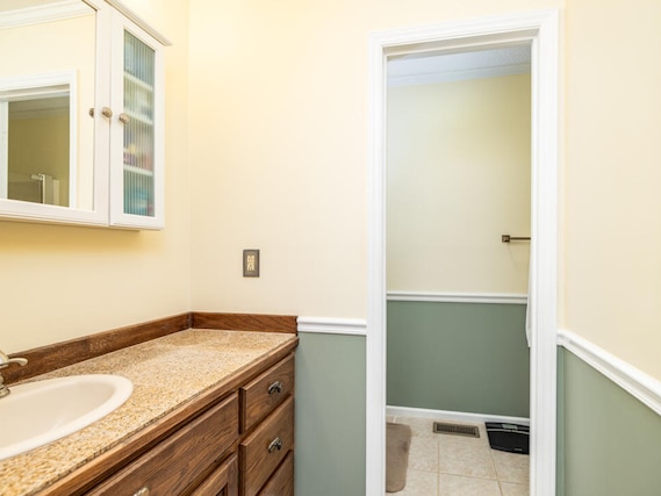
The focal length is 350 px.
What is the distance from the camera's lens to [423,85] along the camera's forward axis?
2.65m

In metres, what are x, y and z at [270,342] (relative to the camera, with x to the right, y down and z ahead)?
(-0.24, 0.38, 1.41)

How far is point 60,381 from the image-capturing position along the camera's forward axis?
909mm

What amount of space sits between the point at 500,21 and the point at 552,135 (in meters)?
0.49

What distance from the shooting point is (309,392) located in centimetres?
154

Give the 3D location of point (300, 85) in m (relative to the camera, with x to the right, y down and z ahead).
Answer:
(-0.13, -0.72, 1.57)

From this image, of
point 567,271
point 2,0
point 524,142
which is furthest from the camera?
point 524,142

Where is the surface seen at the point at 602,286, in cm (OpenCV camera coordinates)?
(82, 12, 108)

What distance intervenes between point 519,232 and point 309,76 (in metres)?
1.79

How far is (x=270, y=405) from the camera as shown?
4.11ft

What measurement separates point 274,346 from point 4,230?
88 centimetres

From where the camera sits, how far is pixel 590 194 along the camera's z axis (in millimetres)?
1165

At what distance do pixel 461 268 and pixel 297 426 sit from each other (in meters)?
1.62

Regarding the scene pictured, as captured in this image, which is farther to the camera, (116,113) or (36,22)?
(116,113)

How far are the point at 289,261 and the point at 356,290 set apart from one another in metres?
0.32

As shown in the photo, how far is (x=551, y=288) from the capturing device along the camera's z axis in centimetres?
139

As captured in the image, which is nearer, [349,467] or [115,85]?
[115,85]

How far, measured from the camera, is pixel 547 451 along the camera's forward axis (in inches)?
54.4

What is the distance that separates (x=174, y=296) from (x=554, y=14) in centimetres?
193

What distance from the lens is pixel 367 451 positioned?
4.85 feet

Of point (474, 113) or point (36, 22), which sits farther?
point (474, 113)

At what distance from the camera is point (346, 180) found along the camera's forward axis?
1519mm

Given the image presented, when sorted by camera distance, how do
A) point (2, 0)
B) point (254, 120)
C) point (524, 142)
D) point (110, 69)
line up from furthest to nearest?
point (524, 142)
point (254, 120)
point (110, 69)
point (2, 0)
